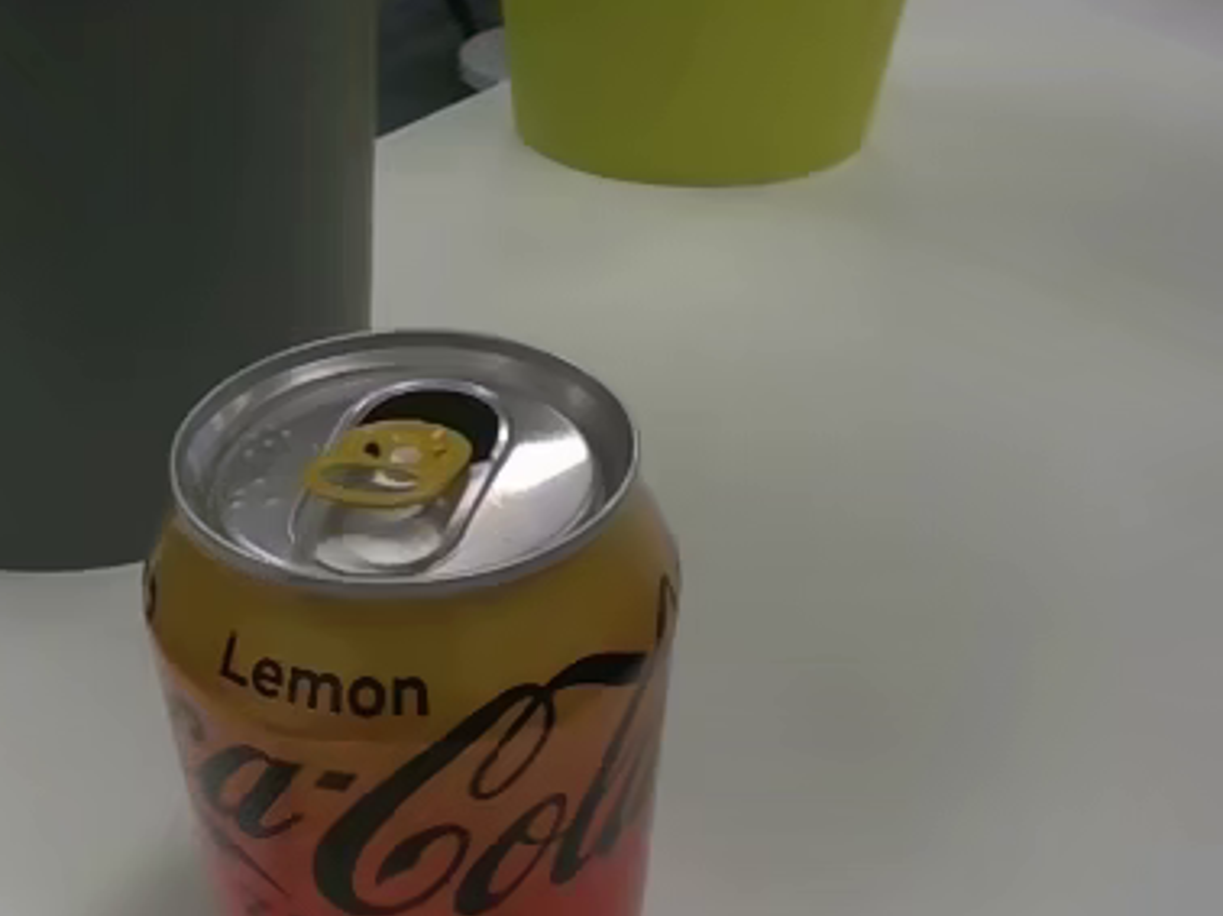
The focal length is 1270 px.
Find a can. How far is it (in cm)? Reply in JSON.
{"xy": [412, 661], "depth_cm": 13.5}
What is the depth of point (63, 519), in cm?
33.1
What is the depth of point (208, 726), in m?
0.15
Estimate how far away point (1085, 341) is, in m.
0.42
